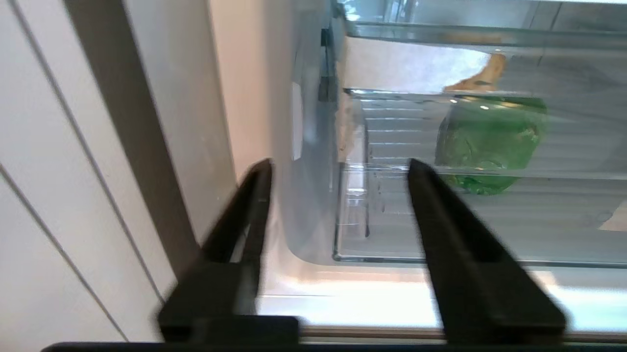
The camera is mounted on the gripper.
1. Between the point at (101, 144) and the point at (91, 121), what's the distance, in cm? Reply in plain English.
From the point at (101, 144) to the point at (91, 121) it is 1.8 cm.
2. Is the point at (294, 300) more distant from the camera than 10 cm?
Yes
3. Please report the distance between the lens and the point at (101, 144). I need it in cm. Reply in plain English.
Along the camera's viewing axis, the point at (101, 144) is 16.3 cm out.
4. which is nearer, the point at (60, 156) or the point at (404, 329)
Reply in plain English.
Of the point at (60, 156) and the point at (404, 329), the lower depth value goes to the point at (60, 156).
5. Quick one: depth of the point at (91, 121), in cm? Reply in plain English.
The point at (91, 121) sits 14.9 cm from the camera.
